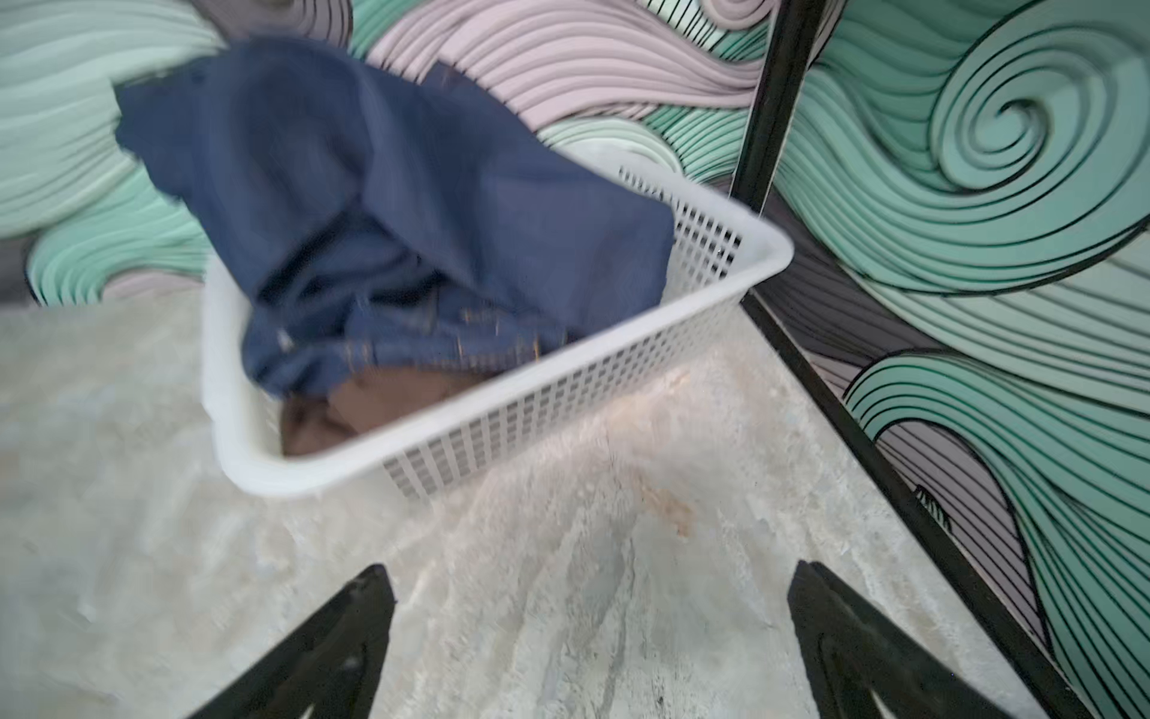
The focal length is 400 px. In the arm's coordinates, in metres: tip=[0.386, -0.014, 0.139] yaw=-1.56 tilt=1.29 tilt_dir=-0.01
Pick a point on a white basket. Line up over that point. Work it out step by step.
White basket: at (728, 250)
Going straight down, the gripper lands at: (566, 704)
Gap right in the image ≈ 0.117 m
Gap up in the image ≈ 0.253 m
Image right, in the arm's axes = (cos(yaw), sin(yaw)) = (cos(-1.56), sin(-1.56)) = (0.011, -1.000)
Image up, in the arm's axes = (-sin(yaw), cos(yaw)) = (1.000, 0.011)
Move = gap right * image right + gap up * image up = 0.117 * (0.011, -1.000) + 0.253 * (1.000, 0.011) = (0.254, -0.114) m
Goal = tip + move = (0.386, -0.014) + (0.254, -0.114) = (0.640, -0.128) m
Length of the move = sqrt(0.254^2 + (-0.114)^2) = 0.278 m
Already lined up (within 0.02 m)? 0.278 >= 0.02, so no
